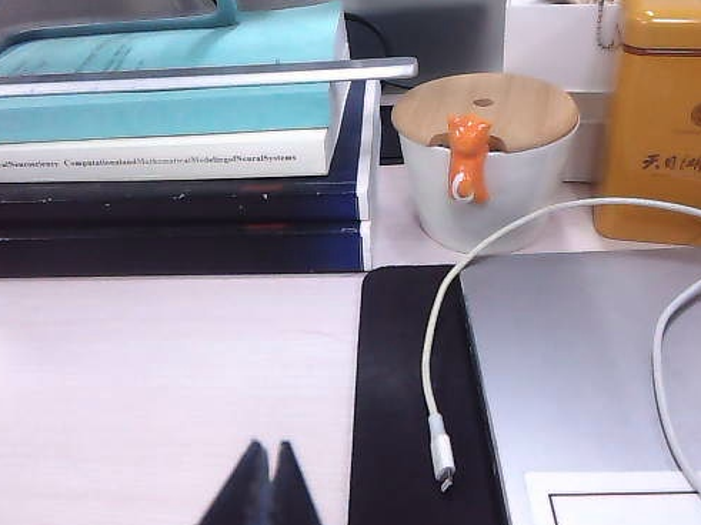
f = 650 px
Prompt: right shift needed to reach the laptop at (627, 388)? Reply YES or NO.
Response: YES.

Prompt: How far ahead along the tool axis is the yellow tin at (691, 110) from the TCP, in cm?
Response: ~25.3 centimetres.

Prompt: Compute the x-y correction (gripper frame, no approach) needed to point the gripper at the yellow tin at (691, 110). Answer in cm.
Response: Right: 18.7 centimetres and down: 5.4 centimetres.

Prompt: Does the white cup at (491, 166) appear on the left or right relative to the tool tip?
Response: Right.

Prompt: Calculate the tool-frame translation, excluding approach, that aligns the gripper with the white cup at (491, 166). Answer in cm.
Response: Right: 8.5 centimetres and down: 7.9 centimetres.

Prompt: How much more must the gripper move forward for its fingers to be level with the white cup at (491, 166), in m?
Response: ~0.237 metres.

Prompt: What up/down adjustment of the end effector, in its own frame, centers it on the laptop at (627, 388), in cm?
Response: Down: 11.7 centimetres.

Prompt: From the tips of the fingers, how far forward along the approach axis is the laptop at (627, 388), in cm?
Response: ~12.3 centimetres.

